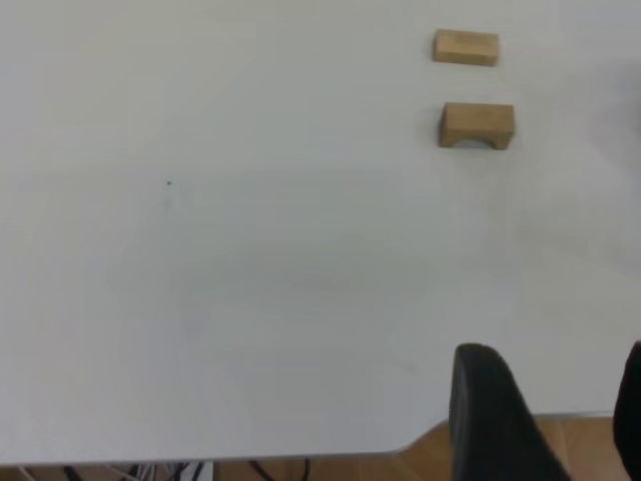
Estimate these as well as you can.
<question>Where in the image can you see the arched block?</question>
<answer>(478,124)</answer>
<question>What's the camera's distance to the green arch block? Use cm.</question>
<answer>not visible</answer>
